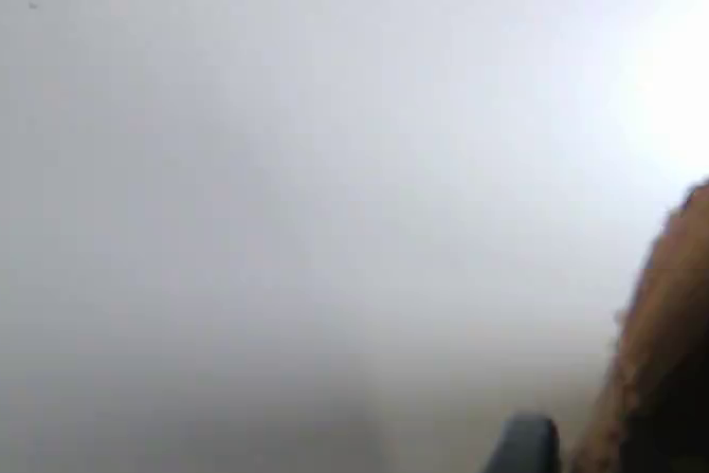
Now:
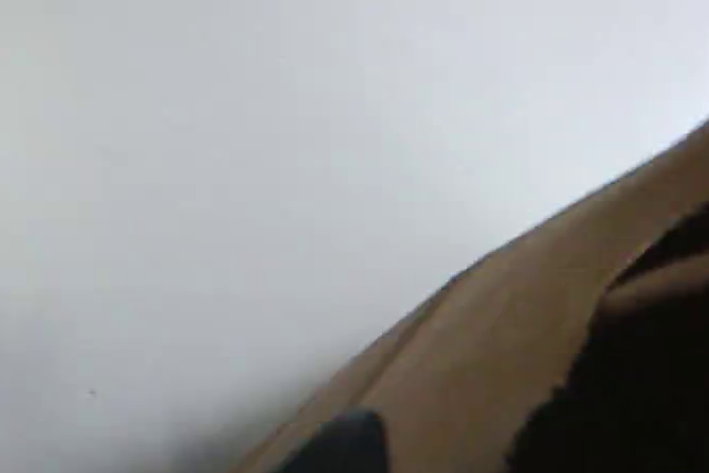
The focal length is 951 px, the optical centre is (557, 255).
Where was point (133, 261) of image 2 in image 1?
out of view
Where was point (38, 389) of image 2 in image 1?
out of view
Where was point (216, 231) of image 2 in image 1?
out of view
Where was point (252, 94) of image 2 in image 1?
out of view
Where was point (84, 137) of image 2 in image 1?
out of view
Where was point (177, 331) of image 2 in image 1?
out of view
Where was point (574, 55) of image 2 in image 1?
out of view
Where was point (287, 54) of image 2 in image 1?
out of view
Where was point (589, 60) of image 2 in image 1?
out of view
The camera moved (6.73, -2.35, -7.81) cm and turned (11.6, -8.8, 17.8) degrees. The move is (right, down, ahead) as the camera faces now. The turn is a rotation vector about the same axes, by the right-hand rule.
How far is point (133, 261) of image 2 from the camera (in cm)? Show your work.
Match in image 1: out of view, so can't triangulate
Estimated depth ≈ 35.9 cm
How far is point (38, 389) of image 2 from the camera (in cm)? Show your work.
Match in image 1: out of view, so can't triangulate
Estimated depth ≈ 33.8 cm
